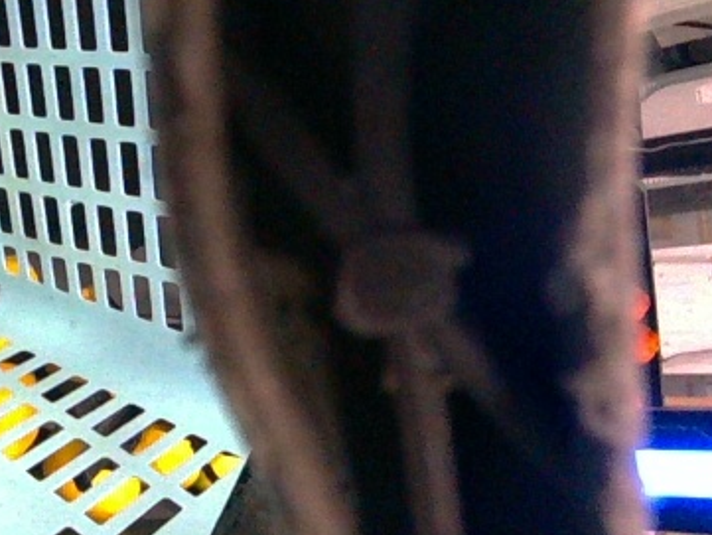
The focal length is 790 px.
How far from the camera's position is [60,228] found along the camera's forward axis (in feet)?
1.023

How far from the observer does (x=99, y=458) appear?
0.857 feet

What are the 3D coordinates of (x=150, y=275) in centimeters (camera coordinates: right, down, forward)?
(-7.7, 0.3, 29.0)

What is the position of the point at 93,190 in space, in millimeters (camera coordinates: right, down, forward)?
(-104, -31, 302)

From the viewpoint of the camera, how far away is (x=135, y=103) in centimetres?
27.2

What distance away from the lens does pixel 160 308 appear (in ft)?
0.929

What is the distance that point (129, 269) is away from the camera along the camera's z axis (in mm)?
293

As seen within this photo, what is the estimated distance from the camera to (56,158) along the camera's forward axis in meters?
0.301

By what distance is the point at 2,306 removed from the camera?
1.075 ft

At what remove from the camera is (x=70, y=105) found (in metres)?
0.284

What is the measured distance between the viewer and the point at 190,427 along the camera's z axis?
27.4 cm
